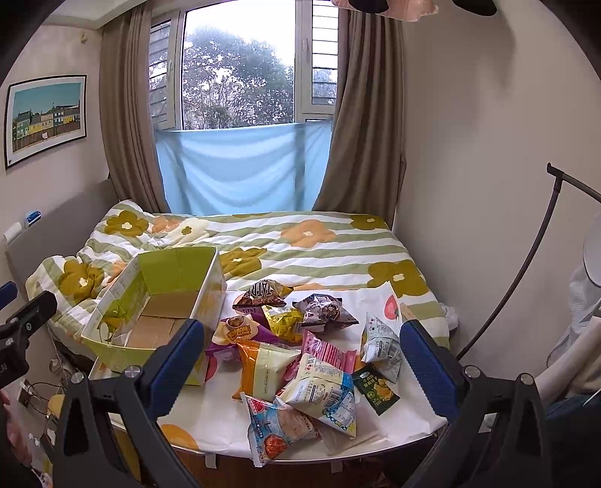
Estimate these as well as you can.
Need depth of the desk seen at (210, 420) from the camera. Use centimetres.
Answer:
29.3 cm
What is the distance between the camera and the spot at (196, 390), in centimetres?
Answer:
34.1 cm
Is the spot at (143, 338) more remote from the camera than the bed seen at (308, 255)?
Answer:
no
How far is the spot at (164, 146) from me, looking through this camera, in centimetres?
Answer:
136.4 cm
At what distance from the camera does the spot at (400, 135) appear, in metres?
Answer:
1.215 m
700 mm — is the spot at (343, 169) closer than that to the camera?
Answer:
no
